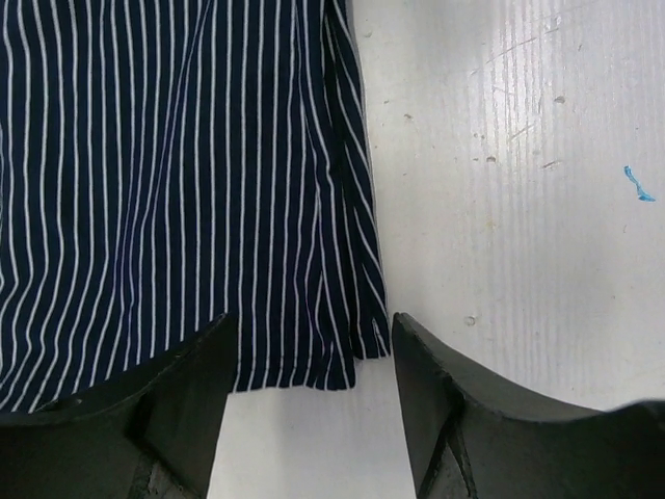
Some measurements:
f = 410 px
Q: The striped cloth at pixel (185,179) is on the left or the right of the end effector?
A: Left, judging by the image.
Q: I need the approach-axis distance from the fingertips to the striped cloth.
A: Around 2.2 in to go.
